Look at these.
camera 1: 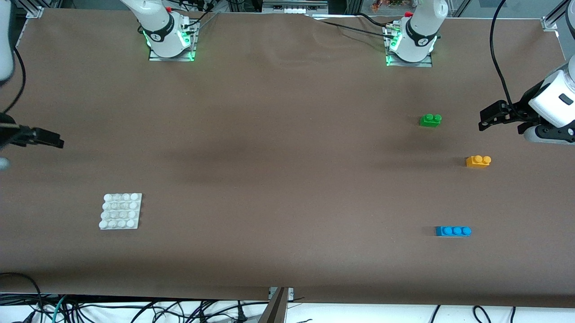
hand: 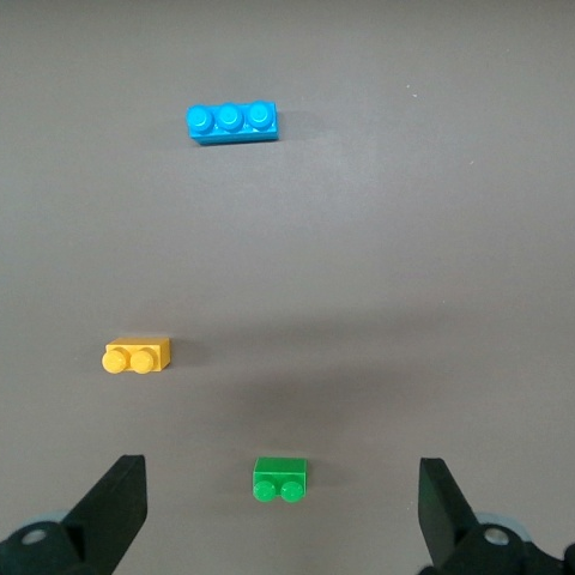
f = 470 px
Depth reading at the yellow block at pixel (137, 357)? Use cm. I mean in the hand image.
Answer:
about 52.1 cm
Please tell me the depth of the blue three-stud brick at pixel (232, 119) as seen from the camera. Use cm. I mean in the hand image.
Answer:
about 48.7 cm
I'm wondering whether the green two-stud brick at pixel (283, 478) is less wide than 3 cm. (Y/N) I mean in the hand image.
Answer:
N
